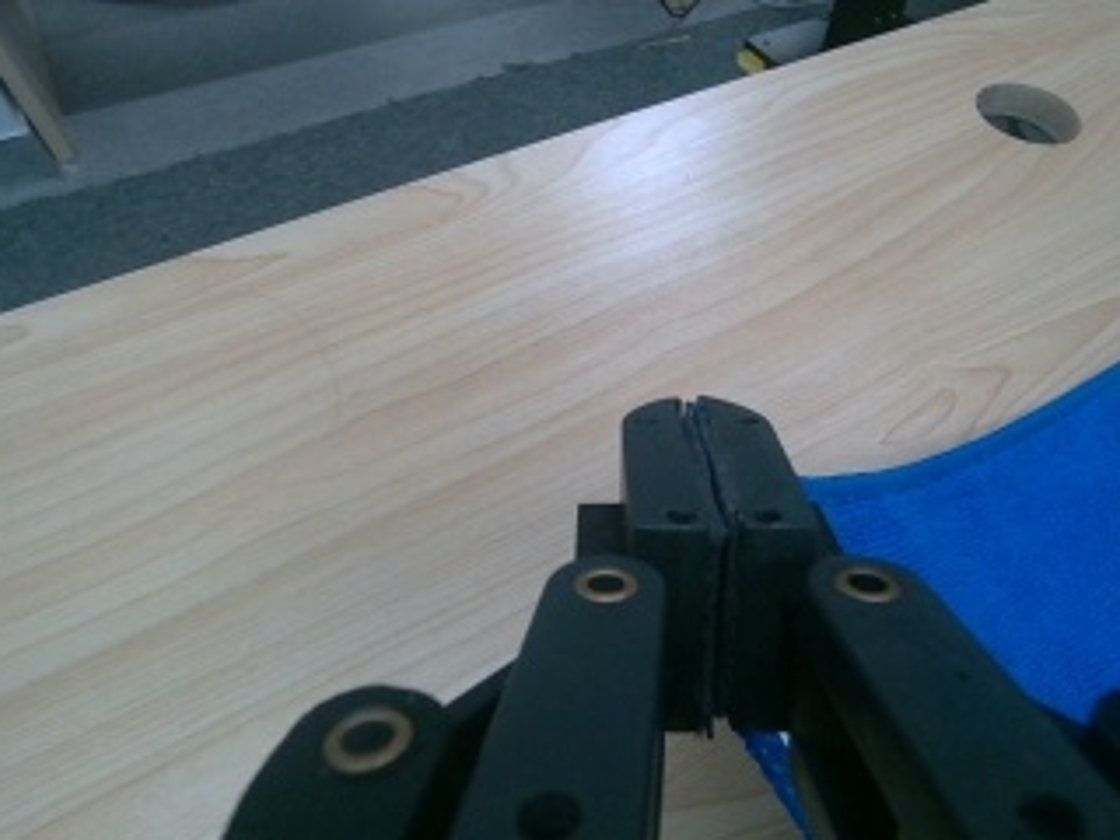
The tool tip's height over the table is 10 cm.
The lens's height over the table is 20 cm.
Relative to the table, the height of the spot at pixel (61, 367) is 0 cm.
